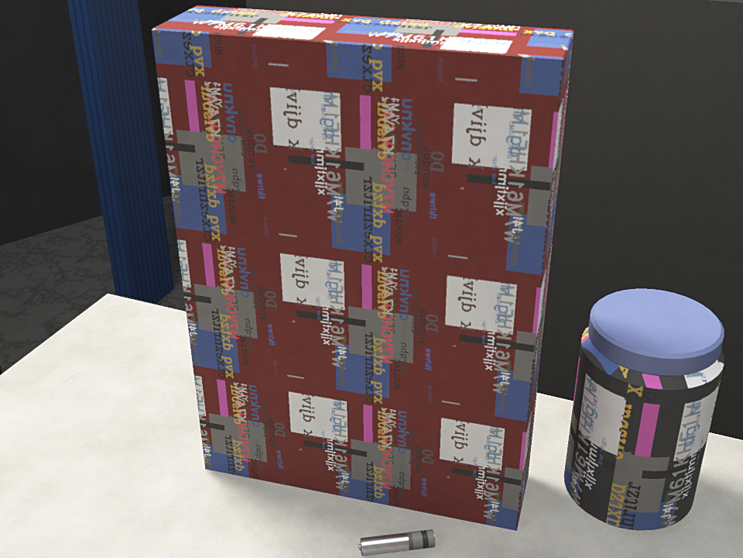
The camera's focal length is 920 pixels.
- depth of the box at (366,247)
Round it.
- 0.49m
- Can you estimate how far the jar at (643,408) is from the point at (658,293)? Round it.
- 0.08m
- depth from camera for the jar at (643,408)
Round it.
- 0.51m
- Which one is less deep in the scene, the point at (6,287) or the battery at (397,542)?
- The battery at (397,542)
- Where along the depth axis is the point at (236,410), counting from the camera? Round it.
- 0.58m
